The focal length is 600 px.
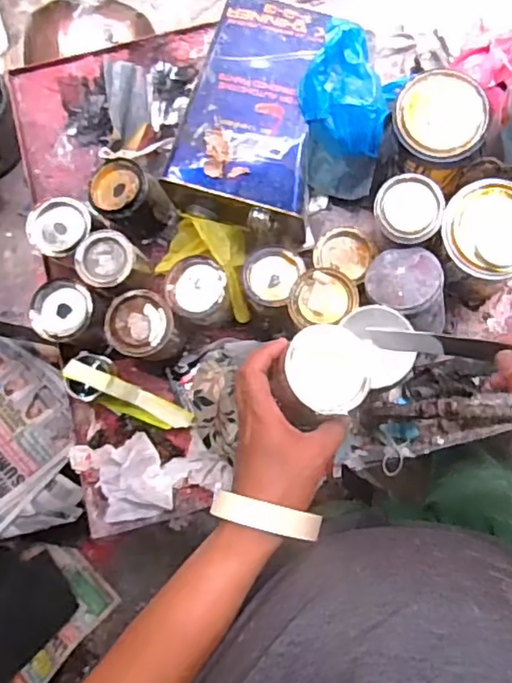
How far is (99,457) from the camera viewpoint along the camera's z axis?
741 millimetres

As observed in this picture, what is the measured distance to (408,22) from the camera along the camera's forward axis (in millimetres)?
759

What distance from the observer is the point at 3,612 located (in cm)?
135.8

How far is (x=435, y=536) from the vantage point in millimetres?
426

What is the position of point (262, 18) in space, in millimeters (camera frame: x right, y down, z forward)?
(12, -372, 678)

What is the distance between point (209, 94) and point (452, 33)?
1.129ft

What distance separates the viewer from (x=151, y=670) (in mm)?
407

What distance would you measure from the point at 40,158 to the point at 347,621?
70.5 centimetres

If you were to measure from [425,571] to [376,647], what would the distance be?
71mm

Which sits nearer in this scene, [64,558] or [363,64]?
[363,64]

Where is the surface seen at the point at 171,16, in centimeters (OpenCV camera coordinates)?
(-21.2, -86.3, 160.0)

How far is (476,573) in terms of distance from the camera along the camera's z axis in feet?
1.184

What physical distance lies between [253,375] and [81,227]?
379 millimetres

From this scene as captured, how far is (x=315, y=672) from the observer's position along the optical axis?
323mm

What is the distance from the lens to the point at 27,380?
1242mm

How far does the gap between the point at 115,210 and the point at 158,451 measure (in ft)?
0.945

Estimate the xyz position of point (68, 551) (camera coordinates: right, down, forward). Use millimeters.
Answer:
(-418, 481, 1476)

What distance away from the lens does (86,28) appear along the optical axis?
138.1 centimetres

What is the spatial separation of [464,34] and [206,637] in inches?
29.53
